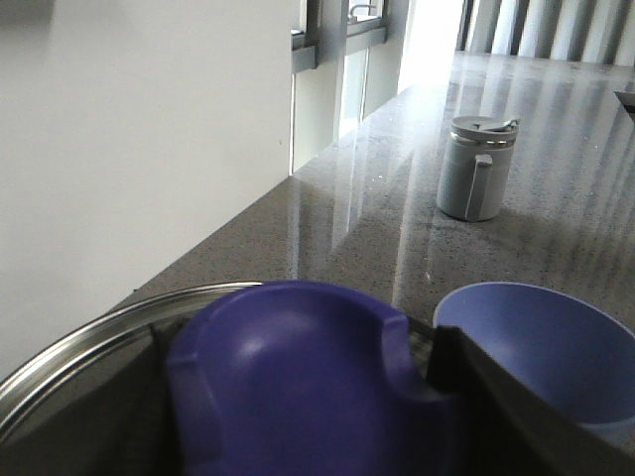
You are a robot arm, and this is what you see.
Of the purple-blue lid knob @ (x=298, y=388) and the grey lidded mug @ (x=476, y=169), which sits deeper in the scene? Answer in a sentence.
That's the grey lidded mug.

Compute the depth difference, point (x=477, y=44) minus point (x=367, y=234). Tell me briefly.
Roughly 62.4 inches farther from the camera.

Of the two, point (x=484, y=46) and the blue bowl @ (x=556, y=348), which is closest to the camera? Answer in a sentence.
That would be the blue bowl @ (x=556, y=348).

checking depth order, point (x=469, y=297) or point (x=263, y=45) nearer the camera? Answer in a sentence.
I'd say point (x=469, y=297).

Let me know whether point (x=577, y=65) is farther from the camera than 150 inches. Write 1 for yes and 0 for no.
0

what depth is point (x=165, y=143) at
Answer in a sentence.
I'd say 18.3 inches.

